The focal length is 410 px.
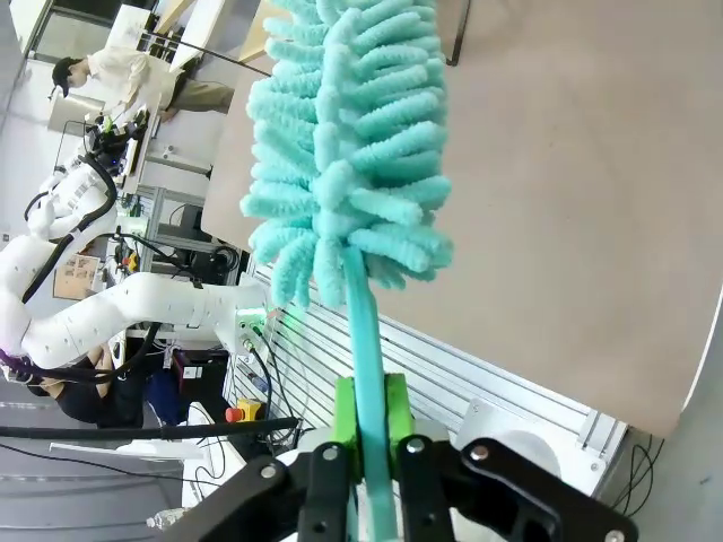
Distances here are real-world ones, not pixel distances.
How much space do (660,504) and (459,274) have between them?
3.428 feet

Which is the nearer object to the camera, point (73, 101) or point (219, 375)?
point (219, 375)

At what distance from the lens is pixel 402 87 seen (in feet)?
0.43

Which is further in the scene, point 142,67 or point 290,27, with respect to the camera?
point 142,67

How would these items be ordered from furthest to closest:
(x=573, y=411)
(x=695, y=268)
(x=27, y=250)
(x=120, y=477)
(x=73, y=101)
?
1. (x=73, y=101)
2. (x=120, y=477)
3. (x=27, y=250)
4. (x=573, y=411)
5. (x=695, y=268)

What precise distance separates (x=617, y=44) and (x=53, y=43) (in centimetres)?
597.7

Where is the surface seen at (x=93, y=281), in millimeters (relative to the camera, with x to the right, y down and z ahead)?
(-2192, 24, 2822)

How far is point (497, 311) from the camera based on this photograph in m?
0.45

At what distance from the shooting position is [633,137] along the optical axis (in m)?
0.34

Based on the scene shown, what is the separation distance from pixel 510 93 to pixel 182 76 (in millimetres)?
2259

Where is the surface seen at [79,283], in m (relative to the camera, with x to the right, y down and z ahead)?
(-2.285, 0.042, 2.747)

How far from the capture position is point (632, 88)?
341 mm

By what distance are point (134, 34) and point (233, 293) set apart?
13.224 ft

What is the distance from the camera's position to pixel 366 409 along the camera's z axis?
0.410 ft

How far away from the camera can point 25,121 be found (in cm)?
365.8

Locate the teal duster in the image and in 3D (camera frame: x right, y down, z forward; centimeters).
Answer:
(345, 148), at (-0.6, -4.4, 13.2)

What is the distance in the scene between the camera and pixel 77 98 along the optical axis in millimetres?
4066

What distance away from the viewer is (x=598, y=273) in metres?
0.37
